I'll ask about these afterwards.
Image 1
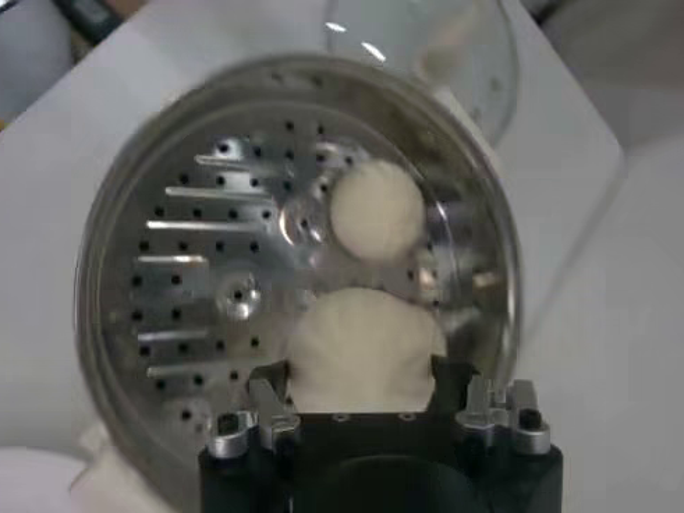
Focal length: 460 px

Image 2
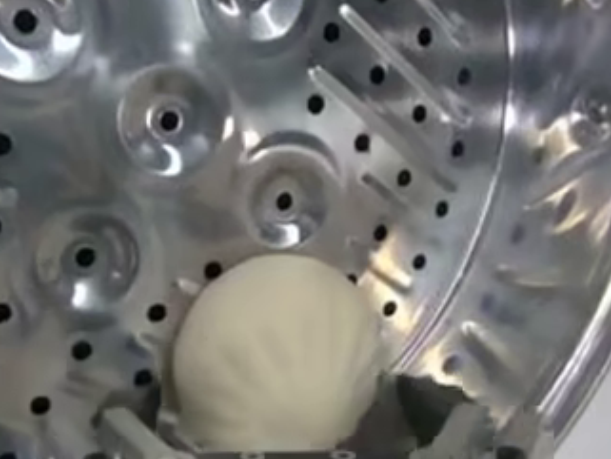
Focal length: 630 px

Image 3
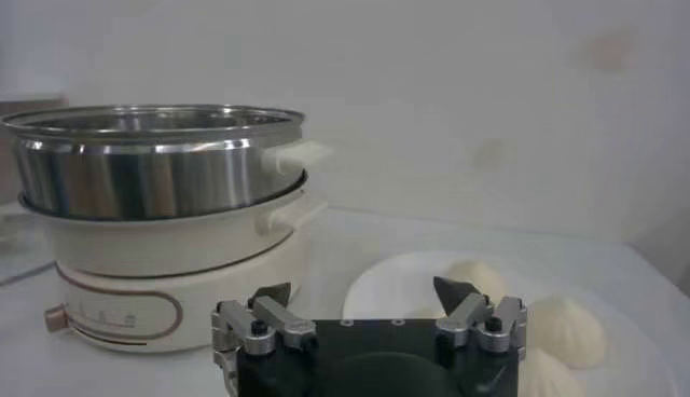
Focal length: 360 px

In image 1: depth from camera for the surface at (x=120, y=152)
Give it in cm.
around 23.7 cm
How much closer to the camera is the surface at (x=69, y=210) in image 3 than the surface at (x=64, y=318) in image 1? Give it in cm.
12.8 cm
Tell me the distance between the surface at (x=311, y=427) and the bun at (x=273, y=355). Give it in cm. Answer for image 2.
around 2.9 cm
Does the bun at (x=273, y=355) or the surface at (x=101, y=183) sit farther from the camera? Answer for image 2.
the bun at (x=273, y=355)
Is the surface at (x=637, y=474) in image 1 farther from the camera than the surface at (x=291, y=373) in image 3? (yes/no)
yes
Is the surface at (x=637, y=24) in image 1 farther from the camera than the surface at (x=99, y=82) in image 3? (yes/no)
yes
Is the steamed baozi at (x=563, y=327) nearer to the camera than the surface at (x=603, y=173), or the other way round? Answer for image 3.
the steamed baozi at (x=563, y=327)
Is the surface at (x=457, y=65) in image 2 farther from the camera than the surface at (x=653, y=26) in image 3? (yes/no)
no
